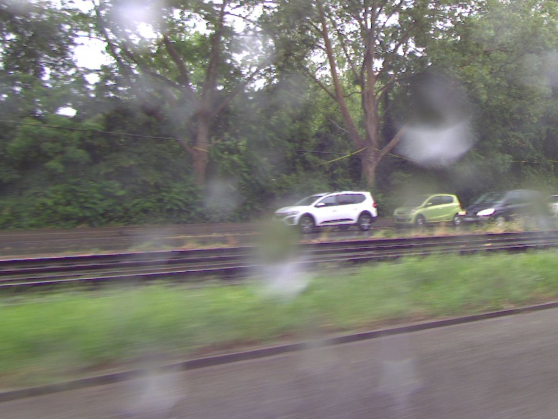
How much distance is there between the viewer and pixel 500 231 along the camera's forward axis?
16223 mm

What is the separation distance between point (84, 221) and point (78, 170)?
2.23m

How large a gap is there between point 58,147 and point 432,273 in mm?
19475

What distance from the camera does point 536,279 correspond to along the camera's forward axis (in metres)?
6.70

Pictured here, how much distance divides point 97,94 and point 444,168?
2122cm

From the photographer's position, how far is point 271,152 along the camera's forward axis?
2813 cm

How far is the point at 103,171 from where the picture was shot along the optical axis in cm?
2376

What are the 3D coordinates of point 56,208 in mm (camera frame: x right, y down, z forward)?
(-8853, -76, 22700)

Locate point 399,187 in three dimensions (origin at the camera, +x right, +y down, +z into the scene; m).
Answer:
(7.53, -1.34, 32.79)

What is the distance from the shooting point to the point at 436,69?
29137 mm

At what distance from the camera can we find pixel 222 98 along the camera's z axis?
1213 inches

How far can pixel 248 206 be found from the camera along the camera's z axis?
26363 millimetres

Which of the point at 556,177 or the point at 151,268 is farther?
the point at 556,177

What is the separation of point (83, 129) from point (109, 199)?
3.12 metres

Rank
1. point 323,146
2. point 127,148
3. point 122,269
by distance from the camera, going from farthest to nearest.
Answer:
point 323,146
point 127,148
point 122,269

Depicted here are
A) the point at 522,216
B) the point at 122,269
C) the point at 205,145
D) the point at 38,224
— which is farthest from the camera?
the point at 205,145

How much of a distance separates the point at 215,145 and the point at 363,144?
10625 mm

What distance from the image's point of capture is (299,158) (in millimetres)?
28527

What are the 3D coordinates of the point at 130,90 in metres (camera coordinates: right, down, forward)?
(-7.06, -5.53, 26.41)

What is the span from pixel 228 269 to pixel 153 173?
1587 cm

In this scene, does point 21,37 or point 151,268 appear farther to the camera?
point 21,37

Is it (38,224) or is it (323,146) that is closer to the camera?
(38,224)

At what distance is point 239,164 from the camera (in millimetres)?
24887
